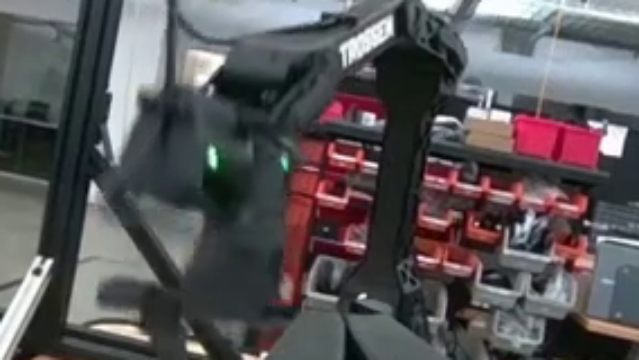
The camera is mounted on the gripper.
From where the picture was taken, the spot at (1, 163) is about 448.1 cm away.
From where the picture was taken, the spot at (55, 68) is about 460.0 cm away.
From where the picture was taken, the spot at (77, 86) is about 74.5 cm away.
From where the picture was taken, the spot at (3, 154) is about 449.1 cm away.
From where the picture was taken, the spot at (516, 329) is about 213.7 cm away.
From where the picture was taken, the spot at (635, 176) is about 371.2 cm away.
